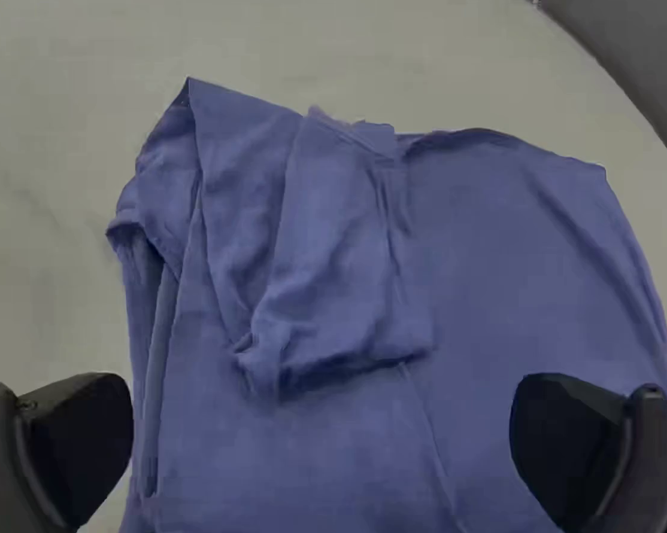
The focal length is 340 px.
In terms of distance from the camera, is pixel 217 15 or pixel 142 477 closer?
pixel 142 477

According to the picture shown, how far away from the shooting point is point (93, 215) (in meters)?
0.203

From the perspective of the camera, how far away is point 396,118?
0.327 m

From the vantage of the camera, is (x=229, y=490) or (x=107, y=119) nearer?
(x=229, y=490)

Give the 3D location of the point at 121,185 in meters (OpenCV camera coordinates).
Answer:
(-0.159, -0.056, 0.218)

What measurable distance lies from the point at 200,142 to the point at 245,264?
0.111 metres

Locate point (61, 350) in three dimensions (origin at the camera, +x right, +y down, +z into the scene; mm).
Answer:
(-164, 59, 163)

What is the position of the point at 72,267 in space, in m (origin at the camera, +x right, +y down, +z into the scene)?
(-0.173, 0.007, 0.185)

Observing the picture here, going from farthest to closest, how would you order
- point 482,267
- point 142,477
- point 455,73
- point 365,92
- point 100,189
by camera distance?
point 455,73 → point 365,92 → point 482,267 → point 100,189 → point 142,477

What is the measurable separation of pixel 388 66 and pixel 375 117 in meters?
0.117

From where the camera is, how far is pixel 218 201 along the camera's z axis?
0.745 feet

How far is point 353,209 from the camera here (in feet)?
0.819

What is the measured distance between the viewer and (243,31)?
0.338 meters

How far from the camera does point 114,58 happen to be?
27.0 cm

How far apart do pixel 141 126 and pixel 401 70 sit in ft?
1.034

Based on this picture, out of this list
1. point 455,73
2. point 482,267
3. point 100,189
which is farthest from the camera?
point 455,73

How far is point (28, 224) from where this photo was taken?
18.4 centimetres

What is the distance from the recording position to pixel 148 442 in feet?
0.514

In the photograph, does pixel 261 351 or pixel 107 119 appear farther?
pixel 107 119

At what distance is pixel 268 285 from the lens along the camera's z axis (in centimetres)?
21.2

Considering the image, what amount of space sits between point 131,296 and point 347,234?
15.2cm

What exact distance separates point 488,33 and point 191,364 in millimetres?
775

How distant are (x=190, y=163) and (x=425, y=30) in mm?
472
